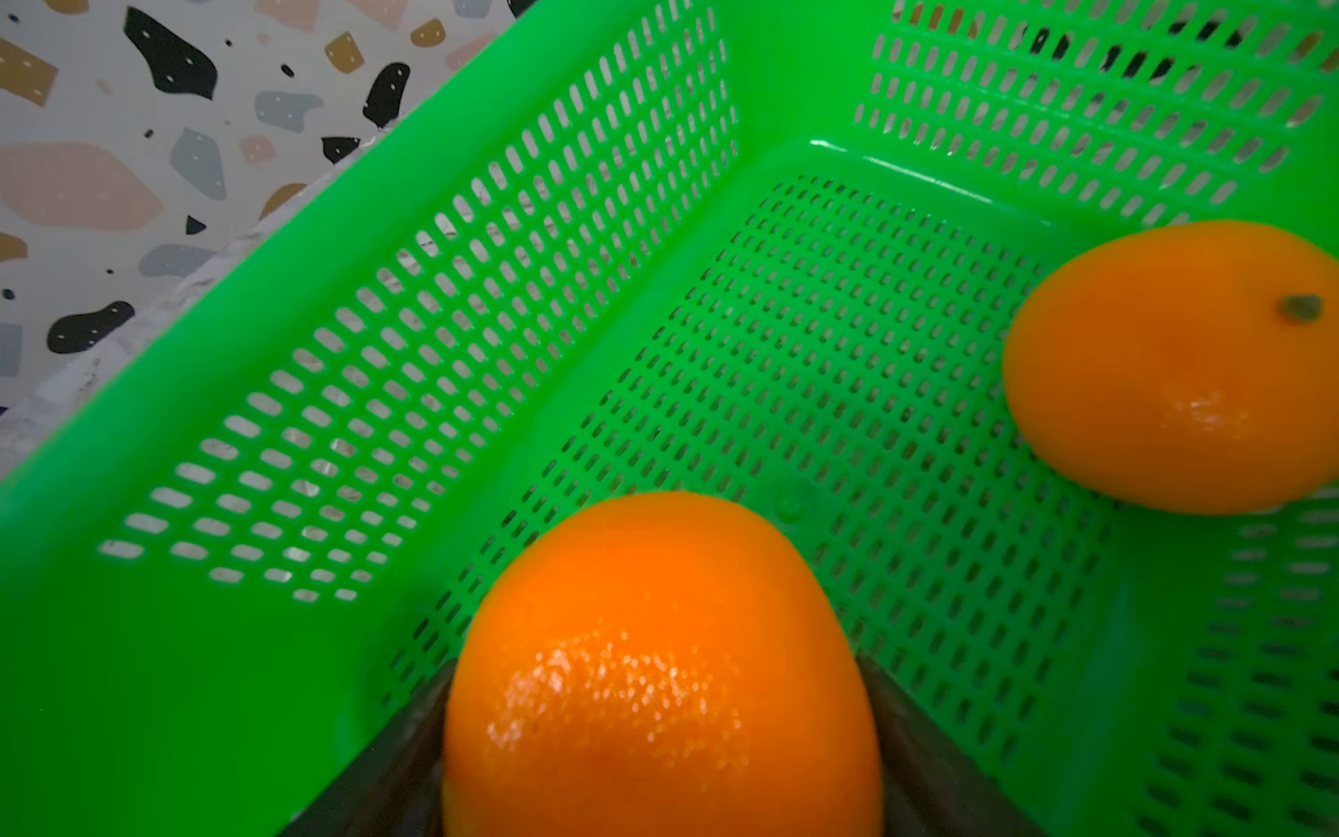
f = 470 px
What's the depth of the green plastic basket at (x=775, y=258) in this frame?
about 20.1 cm
